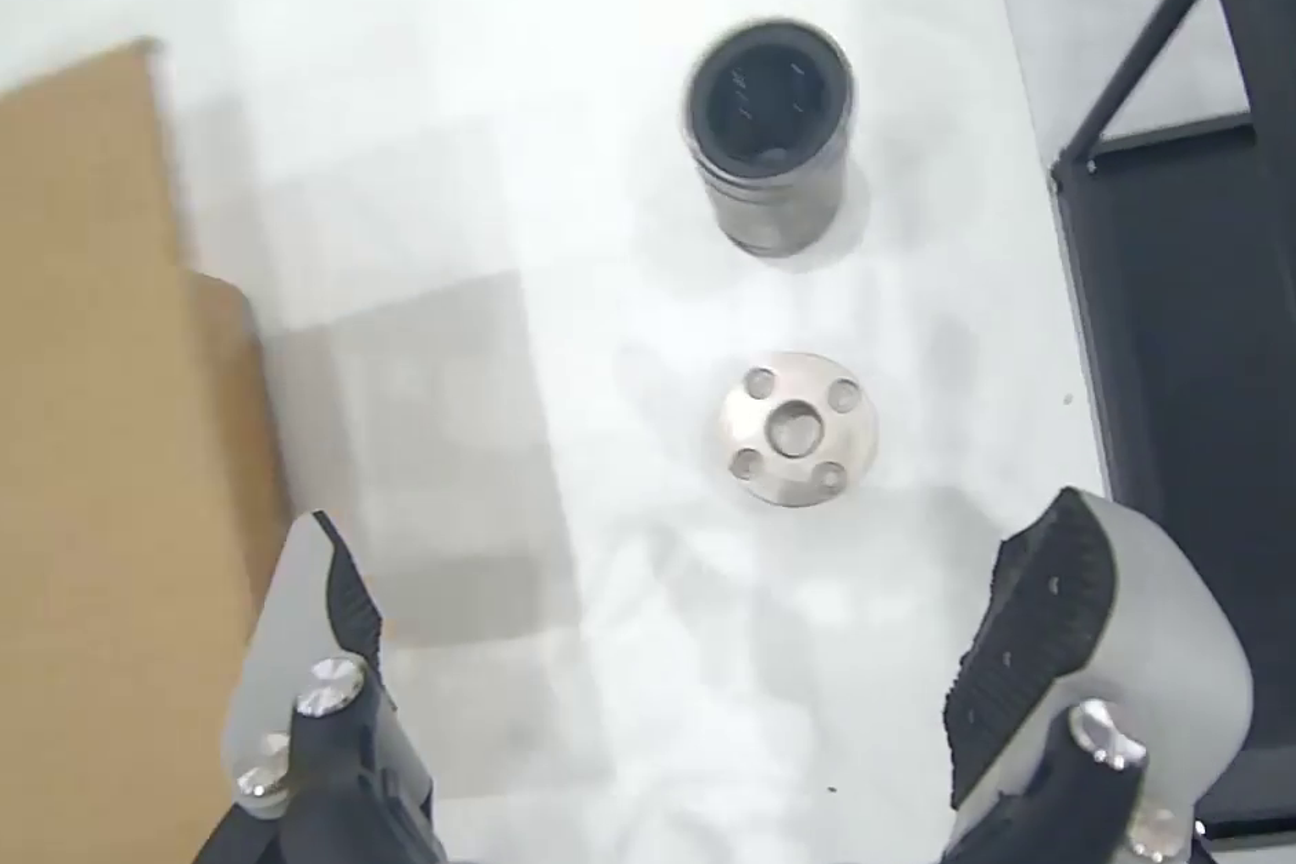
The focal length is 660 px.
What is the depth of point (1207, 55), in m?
0.782
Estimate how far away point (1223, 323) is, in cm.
74.7
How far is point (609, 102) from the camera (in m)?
0.267
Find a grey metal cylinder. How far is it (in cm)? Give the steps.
Location: (769, 97)
Endpoints: (684, 128), (847, 145)
Size in pixels = sqrt((847 - 684)^2 + (145 - 128)^2) = 164 px
Real size: about 4.8 cm
Distance = focal length * real size / size in pixels = 660 * 4.8 / 164 = 19.3 cm
